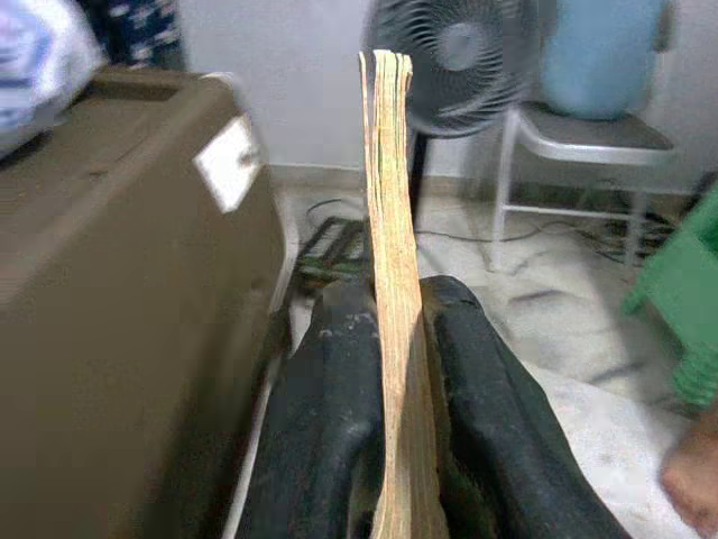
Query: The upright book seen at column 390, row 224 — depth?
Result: 103 mm
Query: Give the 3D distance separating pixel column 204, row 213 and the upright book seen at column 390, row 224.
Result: 261 mm
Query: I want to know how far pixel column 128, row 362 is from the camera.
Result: 252 mm
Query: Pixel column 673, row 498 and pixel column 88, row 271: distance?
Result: 1003 mm
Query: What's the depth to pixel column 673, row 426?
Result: 931 mm
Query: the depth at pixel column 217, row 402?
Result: 330 mm
